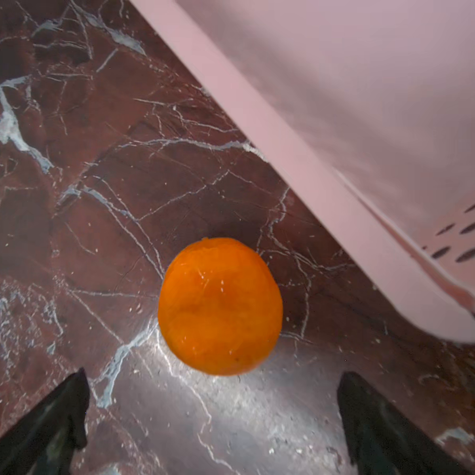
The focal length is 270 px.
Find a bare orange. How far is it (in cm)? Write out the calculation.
Pixel: (221, 307)
Edges: (158, 306), (283, 306)
Size in the image = 283 - 158 = 125 px
Actual size ~ 6.1 cm
Depth = focal length * actual size / size in the image = 270 * 6.1 / 125 = 13.2 cm
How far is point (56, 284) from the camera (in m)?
0.190
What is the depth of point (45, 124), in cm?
20.3
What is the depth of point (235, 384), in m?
0.158
